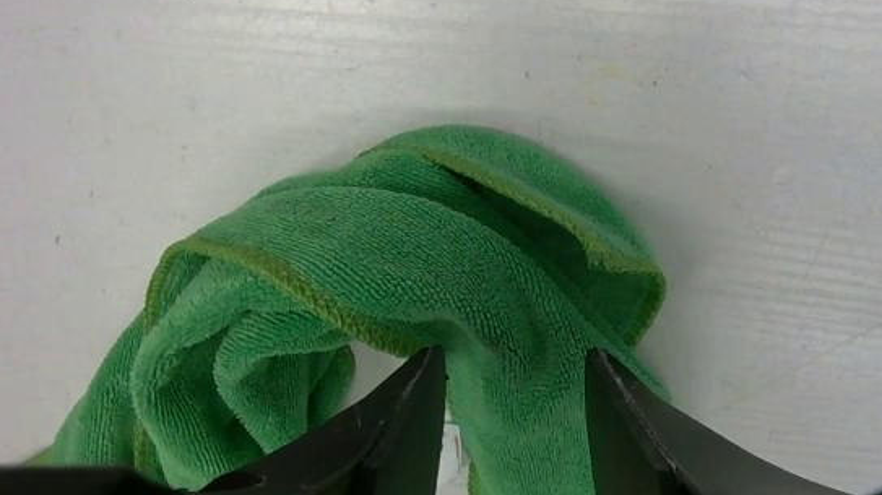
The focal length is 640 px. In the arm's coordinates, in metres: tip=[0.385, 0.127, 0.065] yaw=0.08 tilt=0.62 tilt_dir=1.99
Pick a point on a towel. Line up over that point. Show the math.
Towel: at (395, 252)
Where the gripper would land: (517, 356)
Offset right in the image: about -0.027 m
Offset up in the image: about 0.025 m
Image right, in the arm's axes = (cos(yaw), sin(yaw)) = (cos(0.08), sin(0.08)) = (0.997, 0.080)
Image up, in the arm's axes = (-sin(yaw), cos(yaw)) = (-0.080, 0.997)
Move = offset right * image right + offset up * image up = -0.027 * (0.997, 0.080) + 0.025 * (-0.080, 0.997) = (-0.029, 0.023) m
Target = tip + move = (0.385, 0.127) + (-0.029, 0.023) = (0.356, 0.150) m
Distance to move = sqrt((-0.029)^2 + 0.023^2) = 0.037 m
Lined up before the move (within 0.02 m)? 0.037 >= 0.02, so no
